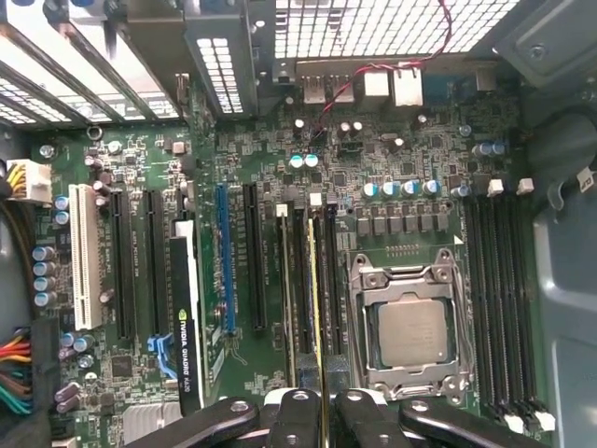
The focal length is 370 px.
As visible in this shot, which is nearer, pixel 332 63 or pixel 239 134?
pixel 332 63

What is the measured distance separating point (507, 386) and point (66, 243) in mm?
295

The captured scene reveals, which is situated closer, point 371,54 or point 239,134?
point 371,54

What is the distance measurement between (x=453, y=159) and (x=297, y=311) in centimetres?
14.4

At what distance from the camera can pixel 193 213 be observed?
17.5 cm

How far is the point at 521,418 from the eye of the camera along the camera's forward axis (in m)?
0.23

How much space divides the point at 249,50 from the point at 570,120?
0.610 ft

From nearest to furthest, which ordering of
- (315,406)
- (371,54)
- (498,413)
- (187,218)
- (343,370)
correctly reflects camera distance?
(315,406) → (343,370) → (187,218) → (371,54) → (498,413)

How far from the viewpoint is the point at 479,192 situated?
23.3cm

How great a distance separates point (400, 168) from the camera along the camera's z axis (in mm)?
243

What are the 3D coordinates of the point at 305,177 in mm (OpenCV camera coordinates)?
(6, -33, 238)

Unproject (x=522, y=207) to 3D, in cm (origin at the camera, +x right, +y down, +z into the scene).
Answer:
(15.2, -1.5, 24.7)

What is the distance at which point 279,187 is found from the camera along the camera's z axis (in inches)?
9.37

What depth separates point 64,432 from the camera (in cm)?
22.0

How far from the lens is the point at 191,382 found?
0.534ft

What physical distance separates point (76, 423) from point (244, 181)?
0.18m

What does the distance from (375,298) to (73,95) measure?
0.20 meters

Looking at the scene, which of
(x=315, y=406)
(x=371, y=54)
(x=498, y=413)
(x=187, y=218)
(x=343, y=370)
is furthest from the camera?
(x=498, y=413)

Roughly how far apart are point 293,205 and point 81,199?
0.410 ft

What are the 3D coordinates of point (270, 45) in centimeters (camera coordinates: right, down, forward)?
(-1.4, -9.4, 18.9)

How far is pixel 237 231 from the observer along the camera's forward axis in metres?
0.23

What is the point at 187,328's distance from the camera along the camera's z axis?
0.536 ft

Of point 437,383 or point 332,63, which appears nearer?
point 332,63
